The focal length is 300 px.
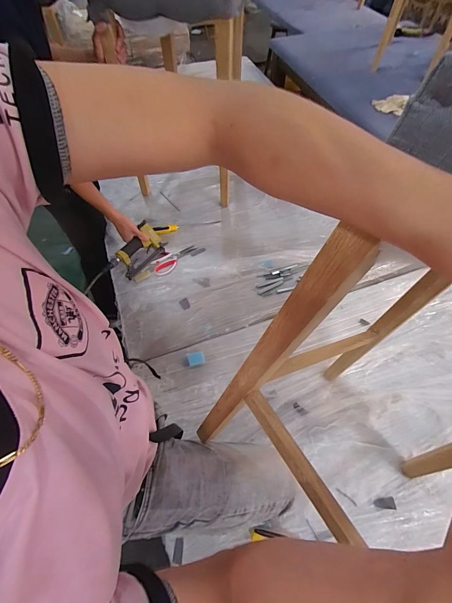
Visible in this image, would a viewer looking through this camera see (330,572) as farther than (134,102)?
Yes

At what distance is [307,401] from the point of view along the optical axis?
0.834 metres

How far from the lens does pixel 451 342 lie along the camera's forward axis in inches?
36.03

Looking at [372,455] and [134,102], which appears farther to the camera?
[372,455]

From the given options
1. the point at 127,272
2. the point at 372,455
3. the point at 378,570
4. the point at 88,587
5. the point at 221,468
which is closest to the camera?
the point at 88,587

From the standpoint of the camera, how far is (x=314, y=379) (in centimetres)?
86.5

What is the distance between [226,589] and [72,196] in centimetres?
118.4

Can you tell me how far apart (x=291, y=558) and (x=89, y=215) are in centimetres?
119.4

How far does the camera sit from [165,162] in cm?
24.2

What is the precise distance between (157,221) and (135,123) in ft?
3.467

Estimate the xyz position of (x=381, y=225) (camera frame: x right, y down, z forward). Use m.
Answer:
(0.099, -0.049, 0.192)

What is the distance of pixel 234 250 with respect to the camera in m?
1.128

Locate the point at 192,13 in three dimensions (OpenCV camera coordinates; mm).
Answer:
(-87, -754, 787)

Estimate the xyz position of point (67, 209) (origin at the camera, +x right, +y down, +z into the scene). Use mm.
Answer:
(-591, -342, 1122)

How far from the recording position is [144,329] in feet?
3.174

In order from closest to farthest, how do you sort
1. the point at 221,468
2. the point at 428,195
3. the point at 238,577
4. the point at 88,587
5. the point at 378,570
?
the point at 428,195 → the point at 88,587 → the point at 378,570 → the point at 238,577 → the point at 221,468

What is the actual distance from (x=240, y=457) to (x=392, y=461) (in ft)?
1.399

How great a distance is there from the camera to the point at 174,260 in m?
1.114

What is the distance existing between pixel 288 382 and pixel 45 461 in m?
0.737

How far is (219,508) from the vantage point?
1.788ft

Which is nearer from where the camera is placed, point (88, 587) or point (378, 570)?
point (88, 587)

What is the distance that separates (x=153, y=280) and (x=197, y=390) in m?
0.428

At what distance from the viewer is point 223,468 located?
577 millimetres
